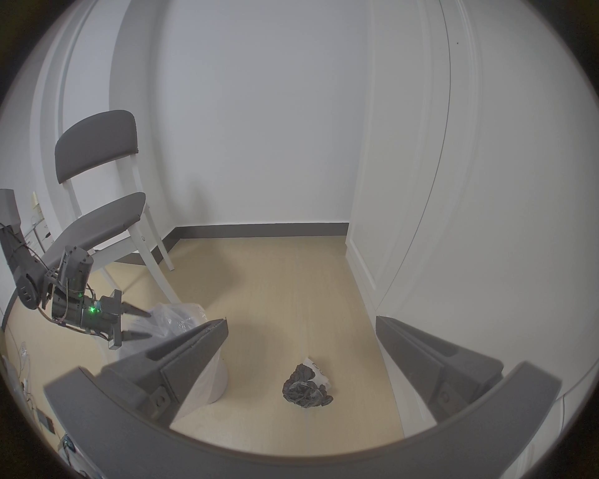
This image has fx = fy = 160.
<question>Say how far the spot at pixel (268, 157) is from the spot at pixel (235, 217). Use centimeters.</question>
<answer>39.8</answer>
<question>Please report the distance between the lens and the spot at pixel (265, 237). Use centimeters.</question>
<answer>99.5</answer>
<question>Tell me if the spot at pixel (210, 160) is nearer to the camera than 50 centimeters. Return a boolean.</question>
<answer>False</answer>
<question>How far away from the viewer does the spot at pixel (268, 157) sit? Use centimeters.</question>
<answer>73.8</answer>
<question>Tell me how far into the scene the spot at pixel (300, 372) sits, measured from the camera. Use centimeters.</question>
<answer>29.5</answer>
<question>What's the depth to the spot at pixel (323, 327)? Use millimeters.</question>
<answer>523</answer>
